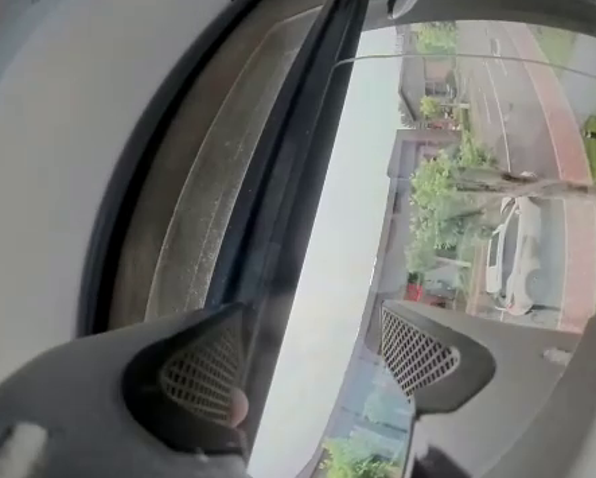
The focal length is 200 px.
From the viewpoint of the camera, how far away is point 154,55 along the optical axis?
0.244 m

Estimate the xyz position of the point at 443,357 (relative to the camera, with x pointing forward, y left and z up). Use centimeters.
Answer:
(5.5, -4.6, -4.1)

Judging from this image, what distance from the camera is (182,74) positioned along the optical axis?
0.811ft

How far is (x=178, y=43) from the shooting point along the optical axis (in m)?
0.265

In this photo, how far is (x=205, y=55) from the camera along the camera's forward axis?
256 mm

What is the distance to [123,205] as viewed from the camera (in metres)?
0.229

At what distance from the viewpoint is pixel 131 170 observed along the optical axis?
0.237 m

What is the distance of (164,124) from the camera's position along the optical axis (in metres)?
0.245

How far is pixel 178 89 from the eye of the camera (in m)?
0.245

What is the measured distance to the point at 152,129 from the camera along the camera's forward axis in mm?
241
